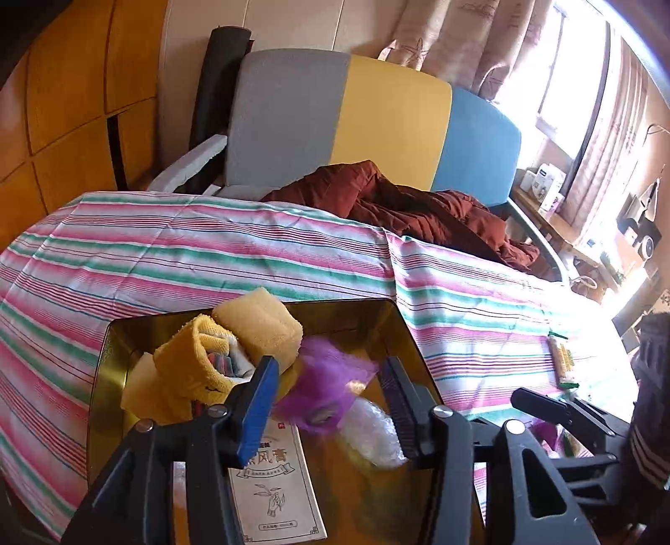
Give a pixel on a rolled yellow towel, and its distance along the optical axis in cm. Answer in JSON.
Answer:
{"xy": [189, 365], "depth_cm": 12.4}

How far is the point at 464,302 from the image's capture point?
0.339 metres

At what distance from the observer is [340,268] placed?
335 millimetres

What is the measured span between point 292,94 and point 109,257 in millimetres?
743

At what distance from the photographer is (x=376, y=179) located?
0.532m

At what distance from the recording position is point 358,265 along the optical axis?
0.344 metres

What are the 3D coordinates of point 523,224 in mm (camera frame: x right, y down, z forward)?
(753, -265, 764)

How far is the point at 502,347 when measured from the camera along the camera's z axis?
0.297 meters

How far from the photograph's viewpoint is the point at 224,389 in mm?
132

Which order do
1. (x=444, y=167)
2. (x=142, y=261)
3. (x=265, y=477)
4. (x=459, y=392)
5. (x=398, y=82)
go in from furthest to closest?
1. (x=444, y=167)
2. (x=398, y=82)
3. (x=142, y=261)
4. (x=459, y=392)
5. (x=265, y=477)

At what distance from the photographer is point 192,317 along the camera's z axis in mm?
197

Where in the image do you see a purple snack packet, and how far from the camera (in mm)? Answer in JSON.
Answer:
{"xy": [327, 394], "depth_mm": 173}

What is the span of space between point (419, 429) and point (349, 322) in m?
0.183

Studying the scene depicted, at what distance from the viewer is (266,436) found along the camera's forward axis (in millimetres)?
144

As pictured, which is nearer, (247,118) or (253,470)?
(253,470)

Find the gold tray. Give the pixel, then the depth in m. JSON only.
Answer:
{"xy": [352, 308], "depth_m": 0.239}

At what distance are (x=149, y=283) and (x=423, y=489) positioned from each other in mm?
375

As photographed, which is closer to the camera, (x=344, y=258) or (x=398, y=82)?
(x=344, y=258)

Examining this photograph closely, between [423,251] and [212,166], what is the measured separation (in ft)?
2.790

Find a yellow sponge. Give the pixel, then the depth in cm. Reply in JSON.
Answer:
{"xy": [260, 327], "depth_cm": 17.0}

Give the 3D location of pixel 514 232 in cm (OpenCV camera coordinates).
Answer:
(107.6, -35.1, 118.7)

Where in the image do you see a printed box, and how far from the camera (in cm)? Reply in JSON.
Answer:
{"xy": [272, 482], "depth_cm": 12.2}
